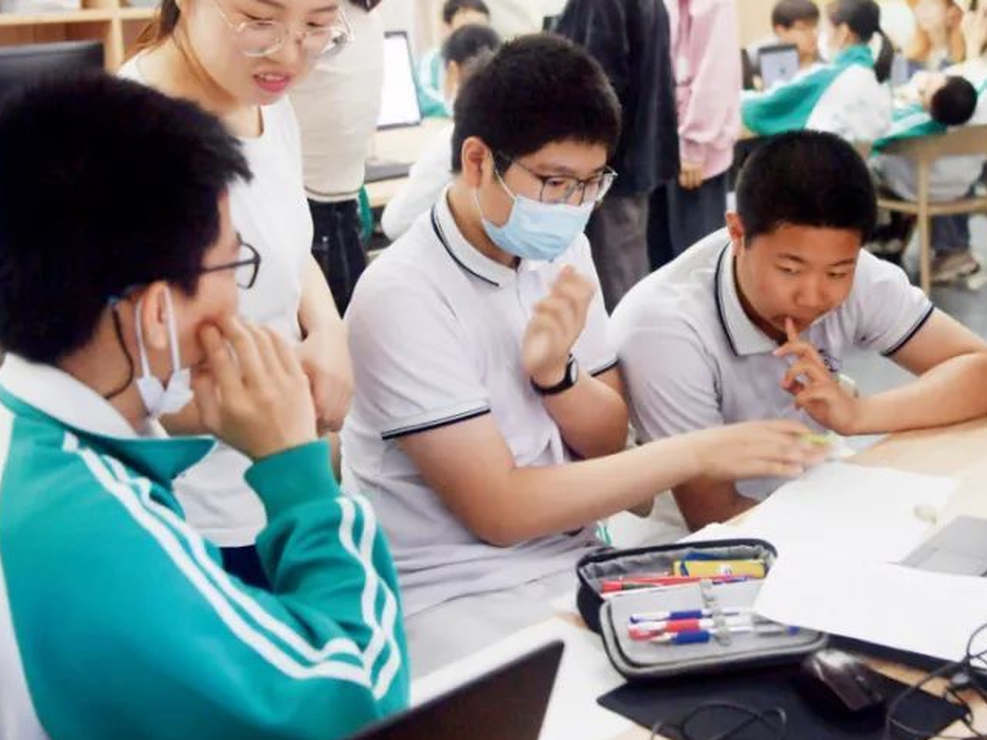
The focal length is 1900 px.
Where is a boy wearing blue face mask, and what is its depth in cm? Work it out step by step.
Location: (510, 369)
Edge pixels: (491, 637), (530, 36)
Size in pixels = sqrt((530 - 491)^2 + (637 - 36)^2) = 602 px
Physical size ≈ 68.2 cm
Distance = focal length * physical size / size in pixels = 1900 * 68.2 / 602 = 215.2 cm
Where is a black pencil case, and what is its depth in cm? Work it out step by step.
Location: (693, 596)
Edge pixels: (577, 593), (826, 636)
Size in pixels = sqrt((826 - 577)^2 + (636 - 593)^2) = 253 px
Physical size ≈ 23.6 cm
Distance = focal length * physical size / size in pixels = 1900 * 23.6 / 253 = 177.2 cm
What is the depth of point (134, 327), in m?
1.559
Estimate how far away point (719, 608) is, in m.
1.804
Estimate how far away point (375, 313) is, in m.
2.125
